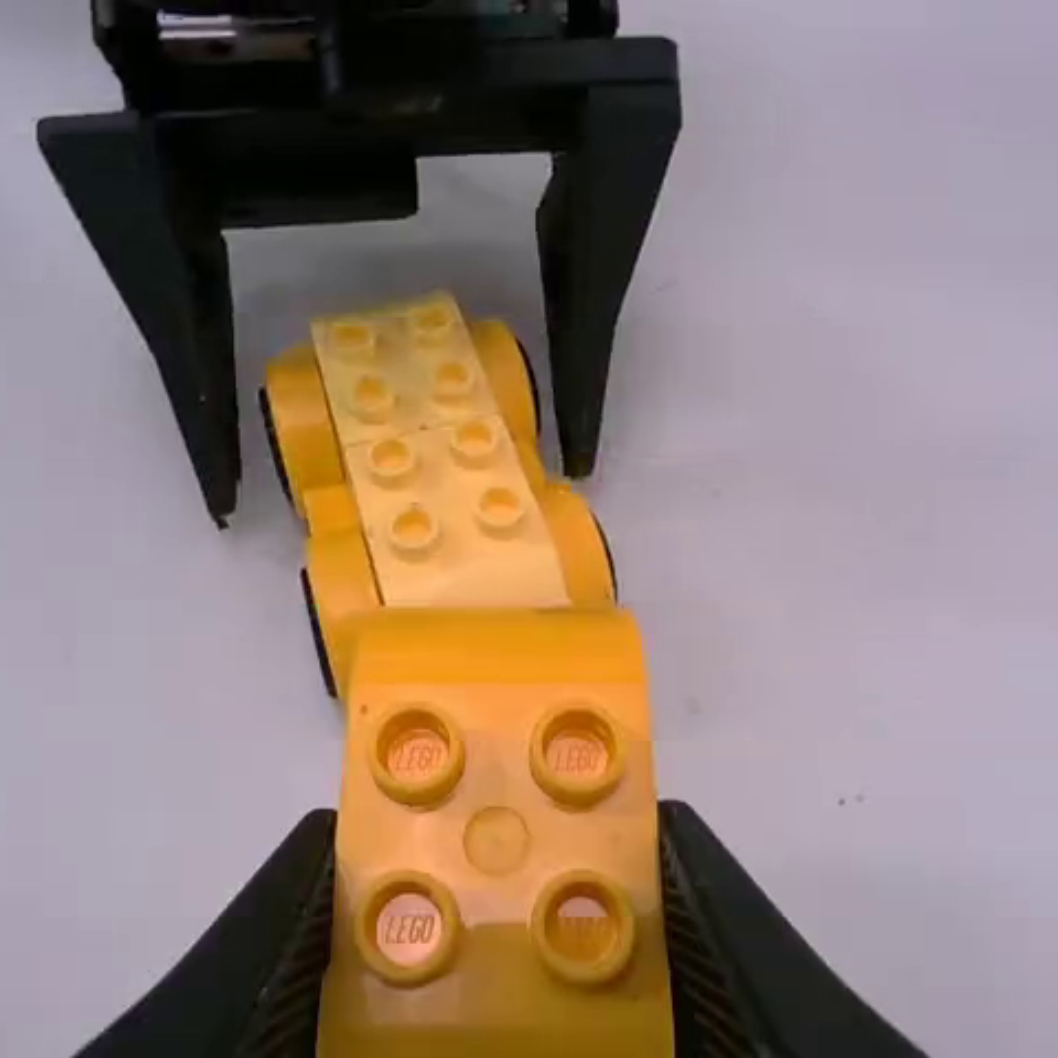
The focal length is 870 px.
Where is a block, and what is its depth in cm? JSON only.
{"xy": [497, 843], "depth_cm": 8.2}
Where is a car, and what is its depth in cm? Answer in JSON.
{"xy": [424, 472], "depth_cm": 16.3}
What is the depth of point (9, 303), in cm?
23.7
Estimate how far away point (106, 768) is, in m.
0.171
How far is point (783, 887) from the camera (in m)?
0.164
